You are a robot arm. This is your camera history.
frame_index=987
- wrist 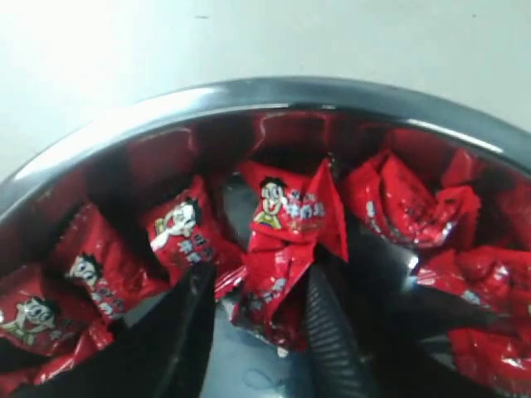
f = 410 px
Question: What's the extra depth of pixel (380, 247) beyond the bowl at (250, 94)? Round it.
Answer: Around 3 cm, I think.

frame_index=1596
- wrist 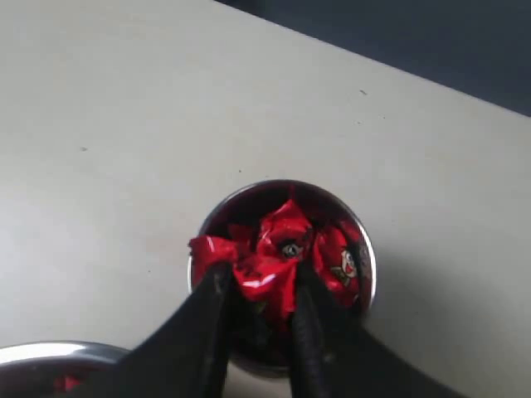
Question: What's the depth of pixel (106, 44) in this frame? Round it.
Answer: 28 cm from the camera.

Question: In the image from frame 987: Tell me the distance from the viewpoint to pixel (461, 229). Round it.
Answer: 11 cm or so.

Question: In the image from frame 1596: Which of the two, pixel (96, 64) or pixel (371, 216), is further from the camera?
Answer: Probably pixel (96, 64).

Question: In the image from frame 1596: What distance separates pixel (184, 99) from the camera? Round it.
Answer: Around 26 cm.

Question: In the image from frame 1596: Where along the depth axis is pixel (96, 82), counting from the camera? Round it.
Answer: 27 cm.

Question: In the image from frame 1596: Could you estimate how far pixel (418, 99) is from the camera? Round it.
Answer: The camera is 25 cm from pixel (418, 99).

